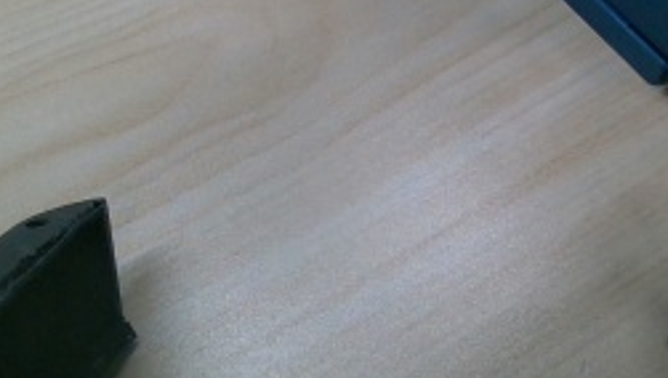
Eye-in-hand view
checking depth order, pixel (389, 105) or pixel (656, 358) nearer the camera? Pixel (656, 358).
checking depth order, pixel (214, 299) or pixel (384, 57) nearer the camera? Pixel (214, 299).
What distance separates pixel (629, 235) from pixel (509, 206)? Roughly 2.1 centimetres.
I'd like the distance from the camera to pixel (629, 235). Roughly 10.3 centimetres.
Is pixel (509, 206) less than 5.4 centimetres out from the lens? True or false? False.
How far is pixel (9, 206) from where the picture was taken? Roughly 10.7 centimetres.
